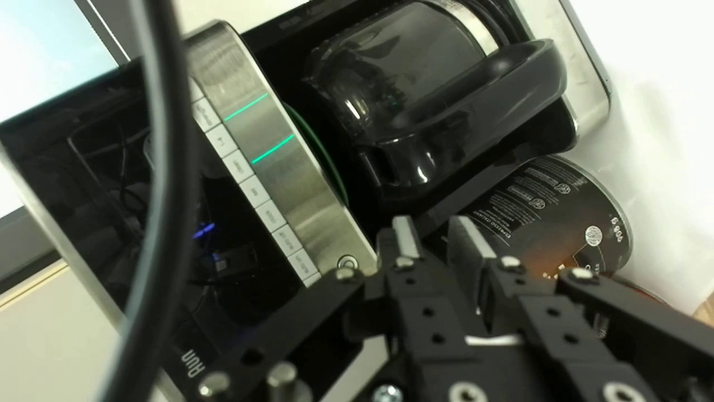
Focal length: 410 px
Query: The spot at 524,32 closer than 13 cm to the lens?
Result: No
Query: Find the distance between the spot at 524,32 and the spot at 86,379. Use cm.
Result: 53.7 cm
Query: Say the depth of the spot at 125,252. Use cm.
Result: 21.1 cm
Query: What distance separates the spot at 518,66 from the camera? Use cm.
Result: 23.6 cm
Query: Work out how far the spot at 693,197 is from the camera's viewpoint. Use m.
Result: 0.314 m
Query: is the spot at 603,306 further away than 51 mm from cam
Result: Yes
